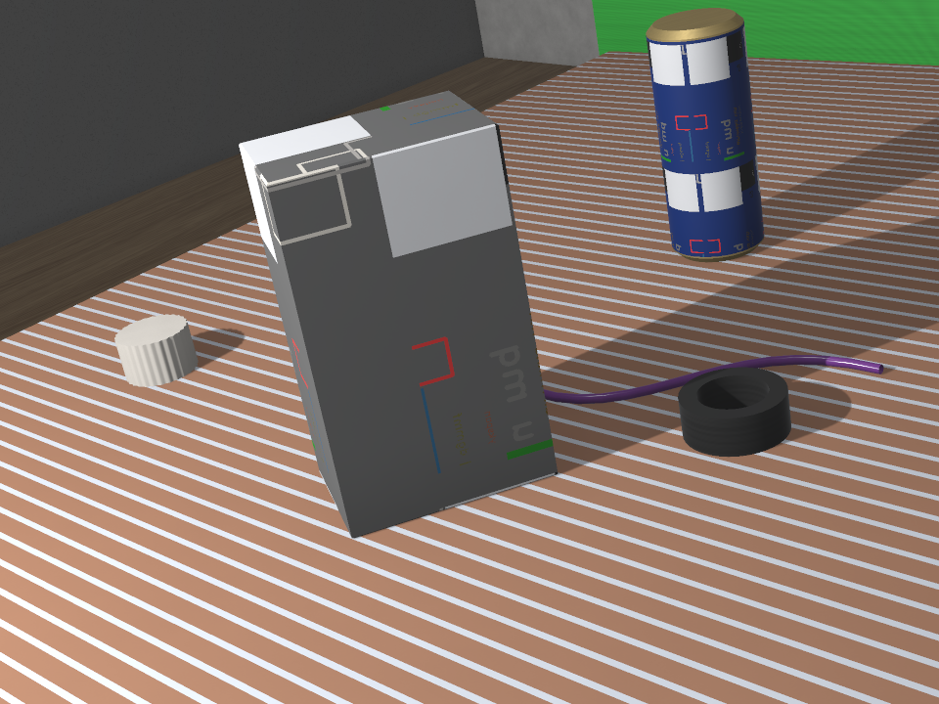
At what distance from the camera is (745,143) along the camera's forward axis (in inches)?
31.99

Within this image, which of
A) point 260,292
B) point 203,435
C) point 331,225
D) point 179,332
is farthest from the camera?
point 260,292

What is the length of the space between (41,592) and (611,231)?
1.391 feet

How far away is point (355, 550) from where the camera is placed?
62.5cm

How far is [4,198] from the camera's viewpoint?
3.801 m

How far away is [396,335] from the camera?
605 mm

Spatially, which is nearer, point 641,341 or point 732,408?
point 732,408

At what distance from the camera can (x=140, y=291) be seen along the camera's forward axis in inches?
37.71

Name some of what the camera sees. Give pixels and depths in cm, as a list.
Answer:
- can [706, 133]: 80.2 cm

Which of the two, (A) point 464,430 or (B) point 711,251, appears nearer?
(A) point 464,430

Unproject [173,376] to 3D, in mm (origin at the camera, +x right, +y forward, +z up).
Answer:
(-164, 818, -14)

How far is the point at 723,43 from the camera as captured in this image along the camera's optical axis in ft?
2.572

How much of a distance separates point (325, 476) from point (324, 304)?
111 mm

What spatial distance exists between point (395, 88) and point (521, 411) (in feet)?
13.195

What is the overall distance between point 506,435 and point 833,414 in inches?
5.85

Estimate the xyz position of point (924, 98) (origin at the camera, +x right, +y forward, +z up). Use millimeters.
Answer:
(320, 1039, 178)

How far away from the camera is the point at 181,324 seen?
0.825 metres

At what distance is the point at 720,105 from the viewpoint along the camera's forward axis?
79.6cm
